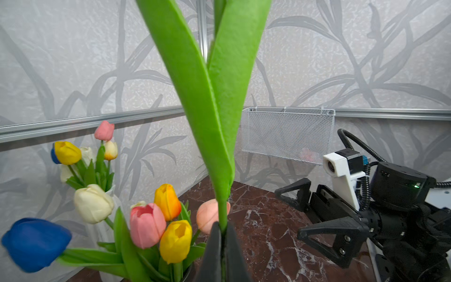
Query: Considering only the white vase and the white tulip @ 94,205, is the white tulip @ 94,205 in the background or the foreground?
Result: the foreground
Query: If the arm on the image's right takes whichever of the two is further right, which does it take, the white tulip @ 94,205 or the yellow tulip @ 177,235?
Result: the yellow tulip
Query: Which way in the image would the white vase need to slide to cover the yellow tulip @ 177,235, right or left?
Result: right
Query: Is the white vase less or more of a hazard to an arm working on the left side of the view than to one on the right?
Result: more
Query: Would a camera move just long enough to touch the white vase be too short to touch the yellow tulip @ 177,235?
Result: no
